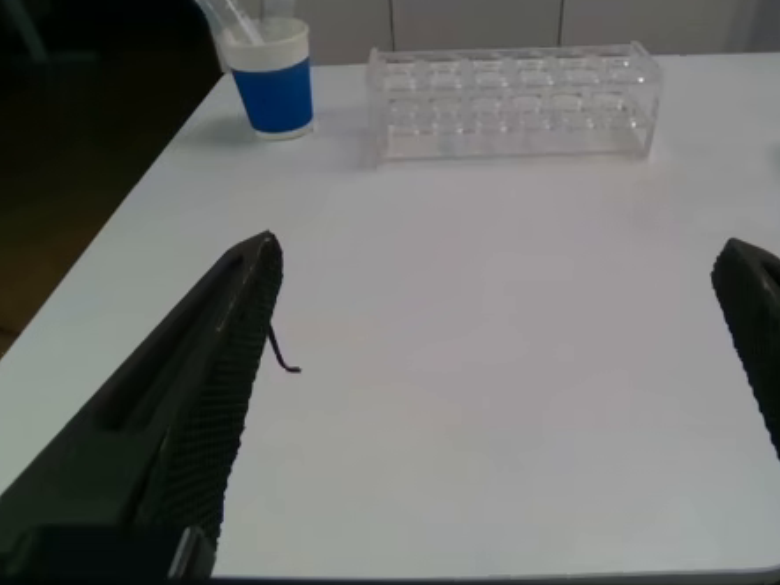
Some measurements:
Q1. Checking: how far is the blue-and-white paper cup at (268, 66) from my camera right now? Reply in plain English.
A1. Relative to the camera, the blue-and-white paper cup at (268, 66) sits at a depth of 19.0 inches.

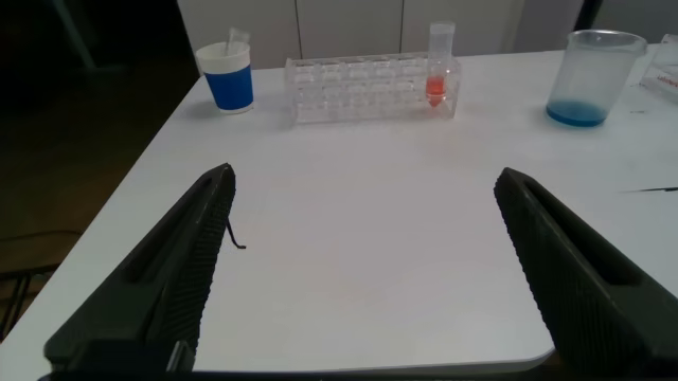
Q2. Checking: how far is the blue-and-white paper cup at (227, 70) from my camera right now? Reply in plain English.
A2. Relative to the camera, the blue-and-white paper cup at (227, 70) sits at a depth of 19.3 inches.

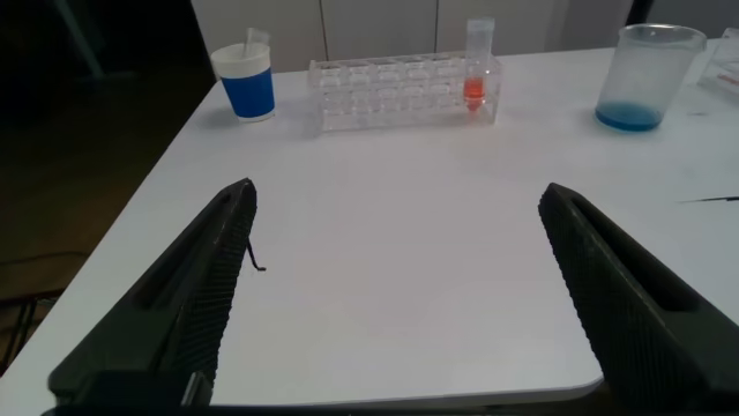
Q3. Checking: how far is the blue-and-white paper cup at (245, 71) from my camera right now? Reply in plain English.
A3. Relative to the camera, the blue-and-white paper cup at (245, 71) sits at a depth of 19.0 inches.

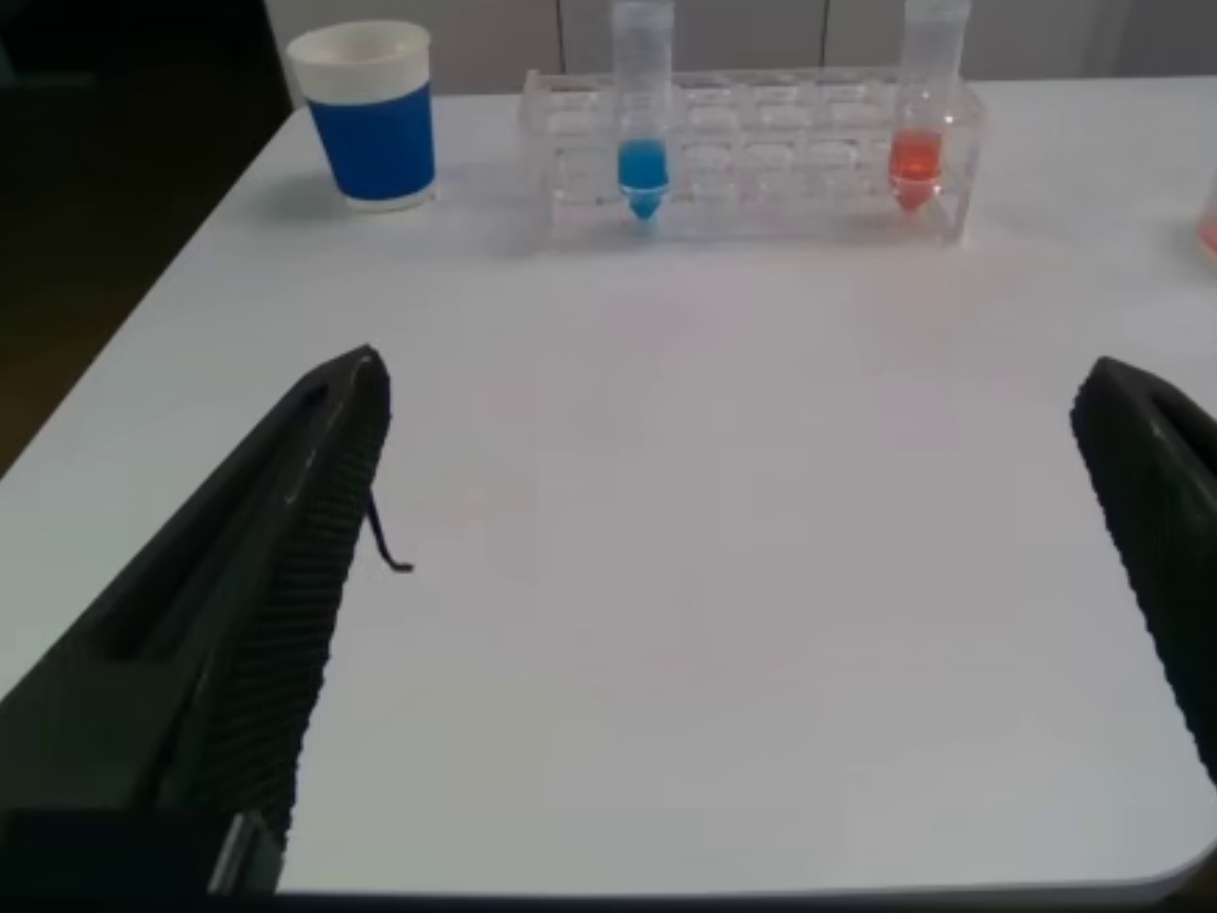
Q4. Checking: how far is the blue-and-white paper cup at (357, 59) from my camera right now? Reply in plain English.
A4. Relative to the camera, the blue-and-white paper cup at (357, 59) sits at a depth of 20.5 inches.

